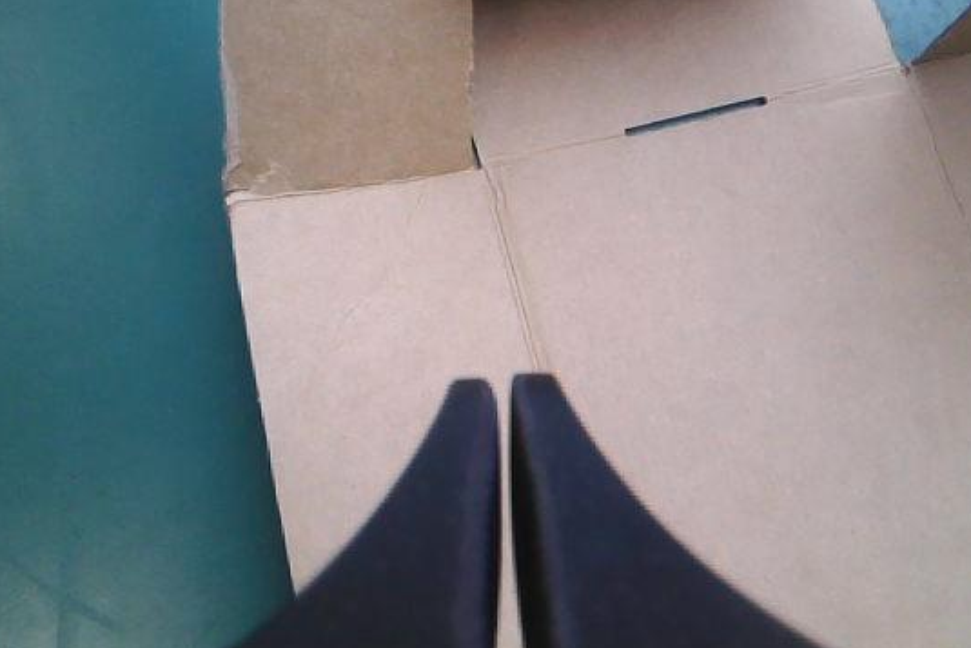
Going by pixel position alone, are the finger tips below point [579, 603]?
No
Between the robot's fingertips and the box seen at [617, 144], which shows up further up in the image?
The box seen at [617, 144]
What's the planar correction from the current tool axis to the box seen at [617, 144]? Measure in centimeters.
Right: 5.0cm / down: 3.1cm
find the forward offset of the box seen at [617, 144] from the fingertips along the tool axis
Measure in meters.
0.243m
